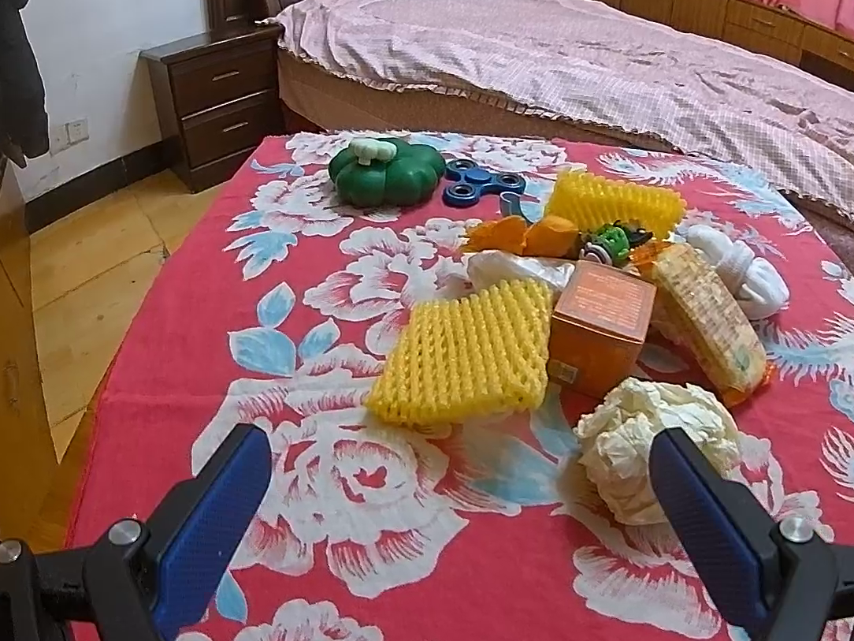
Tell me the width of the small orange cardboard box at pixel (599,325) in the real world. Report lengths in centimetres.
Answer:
4.3 cm
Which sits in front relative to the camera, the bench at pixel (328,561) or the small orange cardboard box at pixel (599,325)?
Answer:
the bench
